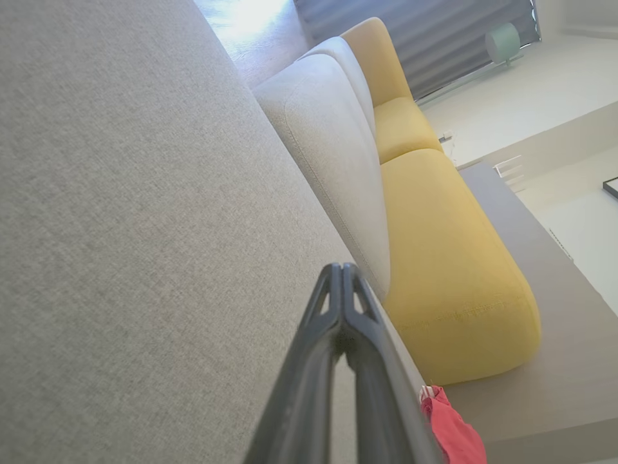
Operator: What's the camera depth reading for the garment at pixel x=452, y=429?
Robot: ~45.2 cm.
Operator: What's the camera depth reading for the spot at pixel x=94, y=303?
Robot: ~14.5 cm.
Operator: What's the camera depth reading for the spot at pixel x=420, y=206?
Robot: ~116.7 cm.
